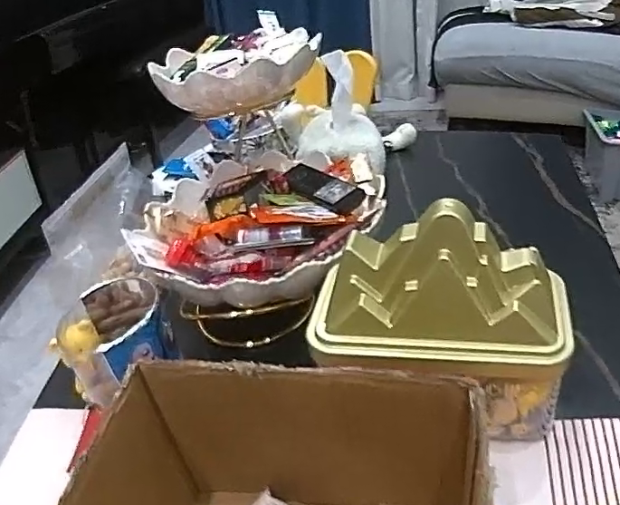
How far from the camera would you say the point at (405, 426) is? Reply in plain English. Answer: The point at (405, 426) sits 33.7 centimetres from the camera.
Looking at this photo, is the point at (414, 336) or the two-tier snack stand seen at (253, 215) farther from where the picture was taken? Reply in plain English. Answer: Of the pair the point at (414, 336) and the two-tier snack stand seen at (253, 215), the one farther out is the two-tier snack stand seen at (253, 215).
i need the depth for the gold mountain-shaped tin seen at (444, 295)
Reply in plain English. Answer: The gold mountain-shaped tin seen at (444, 295) is at a depth of 39.5 centimetres.
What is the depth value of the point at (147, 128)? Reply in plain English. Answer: From the lens, the point at (147, 128) is about 206.9 centimetres away.
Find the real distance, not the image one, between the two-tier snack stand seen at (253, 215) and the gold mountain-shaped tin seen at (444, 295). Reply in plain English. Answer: The real-world distance between the two-tier snack stand seen at (253, 215) and the gold mountain-shaped tin seen at (444, 295) is approximately 23.6 centimetres.
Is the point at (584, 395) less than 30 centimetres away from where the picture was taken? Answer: no
